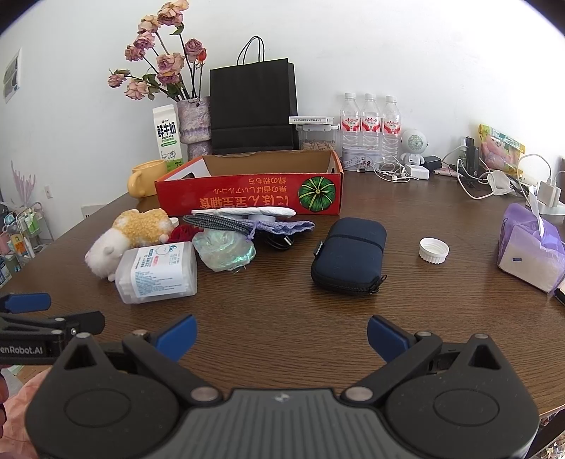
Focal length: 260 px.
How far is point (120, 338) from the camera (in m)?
0.212
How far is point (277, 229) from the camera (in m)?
0.307
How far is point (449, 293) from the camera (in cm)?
24.4
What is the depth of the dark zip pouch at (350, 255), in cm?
27.9
